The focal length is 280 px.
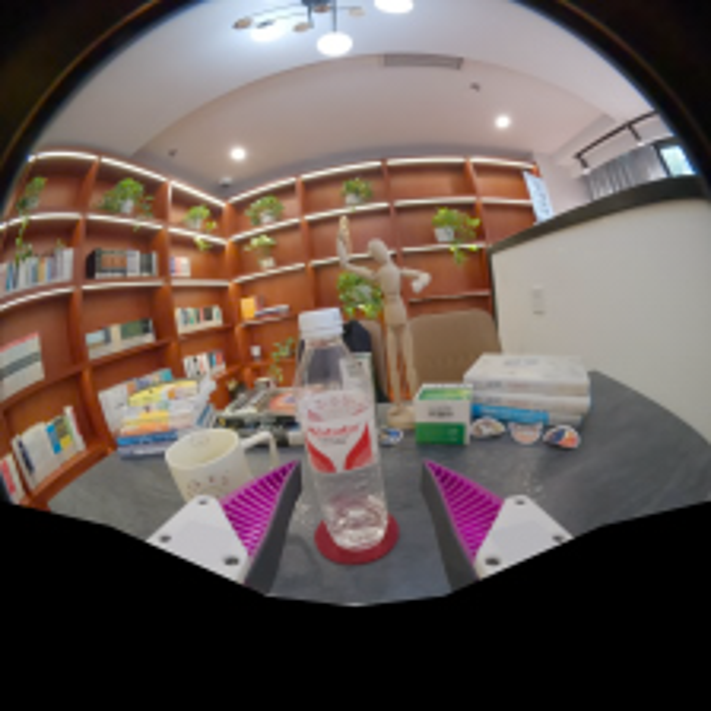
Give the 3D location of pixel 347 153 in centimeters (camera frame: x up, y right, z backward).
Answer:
(182.6, -8.2, -204.1)

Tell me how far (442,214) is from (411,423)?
6.610ft

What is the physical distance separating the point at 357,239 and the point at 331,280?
0.437m

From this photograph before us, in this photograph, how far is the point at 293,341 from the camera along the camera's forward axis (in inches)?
101.91

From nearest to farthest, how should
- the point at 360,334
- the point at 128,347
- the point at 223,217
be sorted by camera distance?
the point at 360,334, the point at 128,347, the point at 223,217

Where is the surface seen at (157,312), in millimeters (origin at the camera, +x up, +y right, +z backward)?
(303, -1444, -1610)

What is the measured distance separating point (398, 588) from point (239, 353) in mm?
2676

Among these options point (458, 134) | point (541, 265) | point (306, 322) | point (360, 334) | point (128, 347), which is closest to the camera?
point (306, 322)

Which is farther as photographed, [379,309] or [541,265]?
[379,309]

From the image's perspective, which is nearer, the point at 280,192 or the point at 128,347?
the point at 128,347

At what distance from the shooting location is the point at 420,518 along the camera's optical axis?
0.841 ft

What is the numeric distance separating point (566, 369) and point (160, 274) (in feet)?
7.272

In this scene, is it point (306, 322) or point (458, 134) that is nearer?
point (306, 322)

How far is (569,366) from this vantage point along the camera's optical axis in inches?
15.29

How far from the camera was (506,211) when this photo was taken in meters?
2.059

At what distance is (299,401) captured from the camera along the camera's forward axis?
0.195 metres

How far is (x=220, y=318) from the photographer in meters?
2.390

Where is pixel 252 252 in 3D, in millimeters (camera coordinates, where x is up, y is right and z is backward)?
(996, -1015, -2447)

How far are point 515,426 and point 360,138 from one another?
241.8cm

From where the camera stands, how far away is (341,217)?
2.235m

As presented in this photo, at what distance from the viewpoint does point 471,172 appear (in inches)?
74.46

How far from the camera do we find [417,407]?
40.2cm

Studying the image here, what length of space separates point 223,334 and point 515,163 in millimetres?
3345
